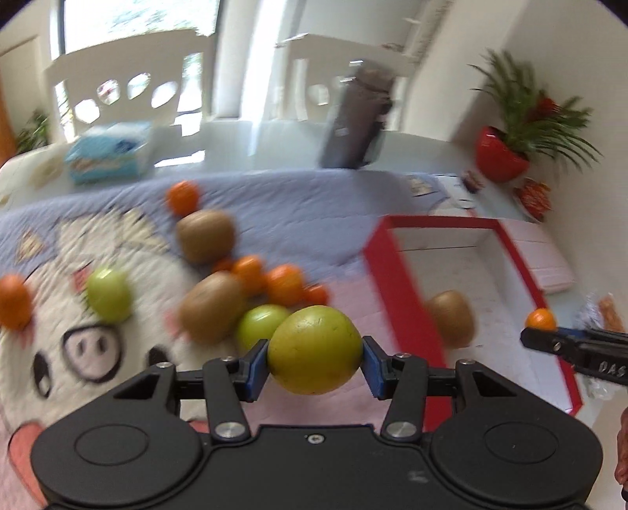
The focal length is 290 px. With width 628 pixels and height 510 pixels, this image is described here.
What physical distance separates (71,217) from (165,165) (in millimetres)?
172

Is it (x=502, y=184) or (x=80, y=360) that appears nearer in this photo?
(x=80, y=360)

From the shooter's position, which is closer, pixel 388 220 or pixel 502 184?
pixel 388 220

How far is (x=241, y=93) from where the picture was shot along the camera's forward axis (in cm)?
154.5

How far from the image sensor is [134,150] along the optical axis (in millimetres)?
328

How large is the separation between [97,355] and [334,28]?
1136 millimetres

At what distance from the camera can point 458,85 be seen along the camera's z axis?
599 millimetres

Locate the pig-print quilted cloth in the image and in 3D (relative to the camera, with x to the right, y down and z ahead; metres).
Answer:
[79, 345], at (-0.226, 0.067, 0.206)

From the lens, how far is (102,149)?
0.310 metres

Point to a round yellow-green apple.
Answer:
[315, 350]

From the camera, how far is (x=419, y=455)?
51 millimetres

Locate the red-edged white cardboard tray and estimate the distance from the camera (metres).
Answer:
(408, 314), 0.268 metres

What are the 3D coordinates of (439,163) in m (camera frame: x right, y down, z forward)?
(0.282, -0.257, 0.596)

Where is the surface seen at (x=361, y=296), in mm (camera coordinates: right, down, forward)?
(50, 23, 320)

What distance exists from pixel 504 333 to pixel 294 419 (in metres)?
0.306

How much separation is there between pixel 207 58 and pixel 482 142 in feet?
2.193

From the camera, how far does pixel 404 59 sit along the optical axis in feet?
1.898

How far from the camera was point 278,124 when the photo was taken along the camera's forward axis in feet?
1.685

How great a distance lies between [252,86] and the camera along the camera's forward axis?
47.14 inches

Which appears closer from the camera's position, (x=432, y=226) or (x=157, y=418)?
(x=157, y=418)
